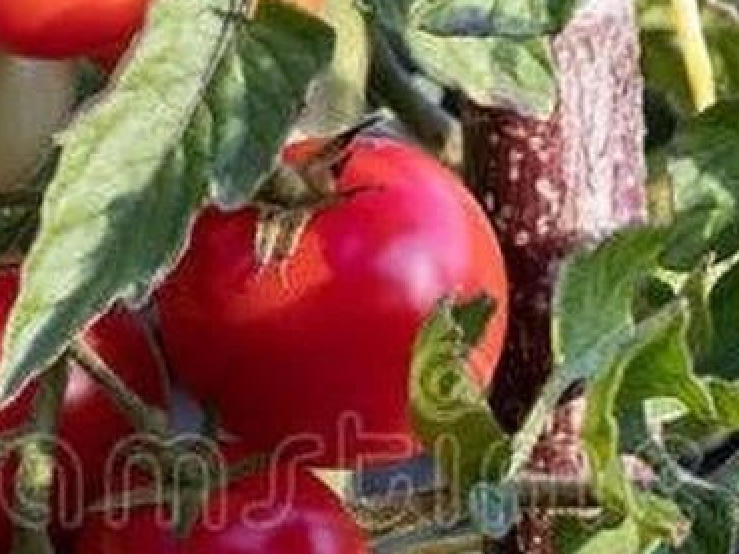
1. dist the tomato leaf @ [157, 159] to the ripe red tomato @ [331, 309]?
4.8cm
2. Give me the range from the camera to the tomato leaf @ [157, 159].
77.8cm
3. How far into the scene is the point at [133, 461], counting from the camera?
82.8cm
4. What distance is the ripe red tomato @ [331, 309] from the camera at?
81.5cm
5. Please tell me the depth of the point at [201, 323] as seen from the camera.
83.1cm
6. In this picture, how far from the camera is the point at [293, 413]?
83.0cm
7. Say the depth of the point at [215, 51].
78.7cm
